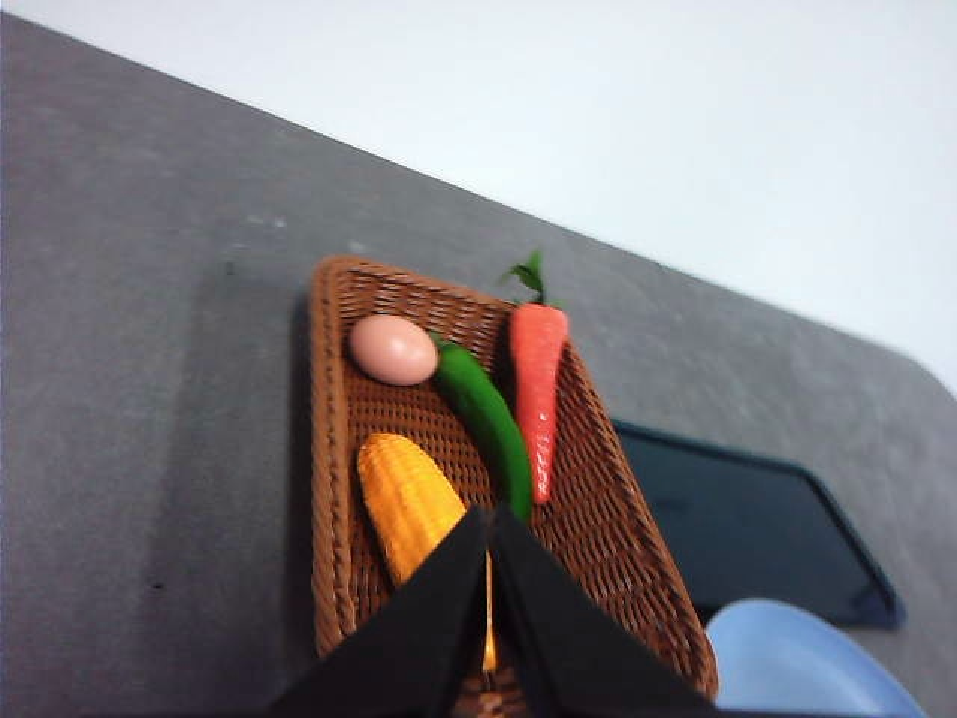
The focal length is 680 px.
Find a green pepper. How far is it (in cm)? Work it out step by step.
Location: (486, 422)
Opposite edges: (468, 432), (508, 409)
Span in pixels = sqrt((508 - 468)^2 + (432 - 409)^2) = 46 px
Actual span ≈ 3.1 cm
Distance from the camera = focal length * actual span / span in pixels = 680 * 3.1 / 46 = 45.8 cm
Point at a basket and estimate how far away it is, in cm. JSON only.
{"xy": [337, 449], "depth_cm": 31.9}
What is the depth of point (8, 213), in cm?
42.5
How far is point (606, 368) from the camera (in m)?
0.63
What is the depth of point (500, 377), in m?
0.49
